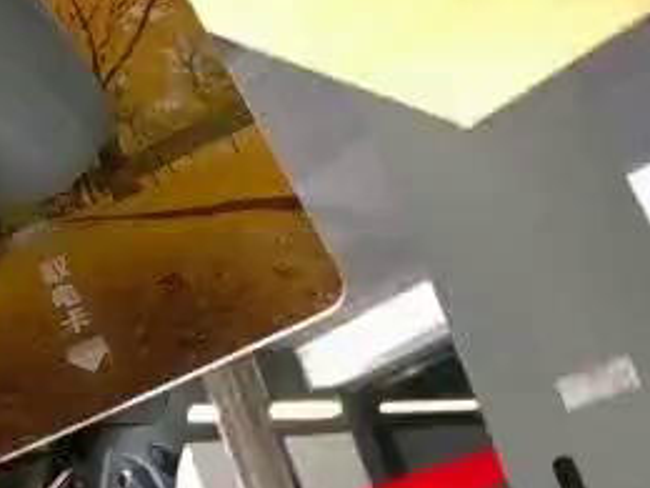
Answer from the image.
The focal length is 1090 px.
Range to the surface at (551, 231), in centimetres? About 110.4 centimetres
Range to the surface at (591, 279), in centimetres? About 108.2 centimetres
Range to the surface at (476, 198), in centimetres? About 113.0 centimetres
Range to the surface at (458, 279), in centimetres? About 112.1 centimetres
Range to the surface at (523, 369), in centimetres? About 107.3 centimetres
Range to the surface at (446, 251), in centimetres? About 113.0 centimetres
